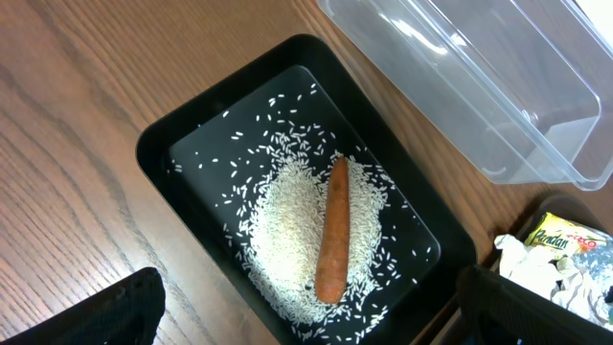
1. The carrot's position minus the fingertip position, in camera axes x right, y up, z backward, units of m: what is it?
0.021, -0.043, -0.169
